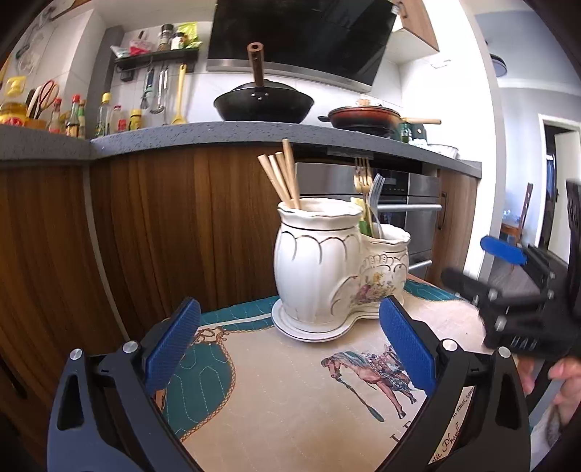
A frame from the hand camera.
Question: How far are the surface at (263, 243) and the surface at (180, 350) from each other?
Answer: Around 42.8 centimetres

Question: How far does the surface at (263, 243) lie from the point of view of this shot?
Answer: Around 50.9 centimetres

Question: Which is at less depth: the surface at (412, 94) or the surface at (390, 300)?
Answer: The surface at (390, 300)

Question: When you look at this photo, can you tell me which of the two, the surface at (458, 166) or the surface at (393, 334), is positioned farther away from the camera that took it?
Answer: The surface at (458, 166)

